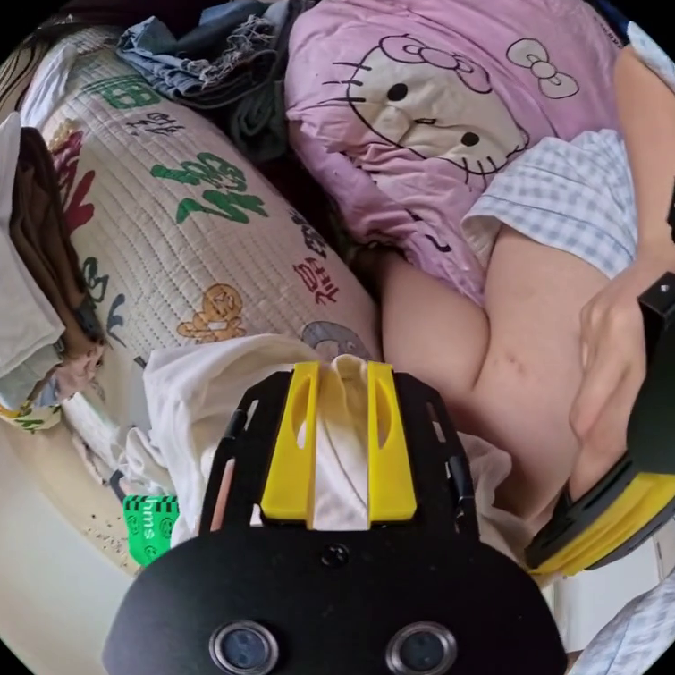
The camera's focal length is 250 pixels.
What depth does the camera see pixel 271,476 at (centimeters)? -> Pixel 271,476 sits about 6.5 cm away.
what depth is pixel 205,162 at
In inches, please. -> Pixel 205,162 sits about 8.1 in away.
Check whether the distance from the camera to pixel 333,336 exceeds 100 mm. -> Yes.
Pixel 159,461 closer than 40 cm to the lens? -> Yes.
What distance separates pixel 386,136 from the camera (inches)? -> Approximately 9.2 in.
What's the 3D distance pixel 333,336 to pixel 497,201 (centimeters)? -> About 26.6 cm.
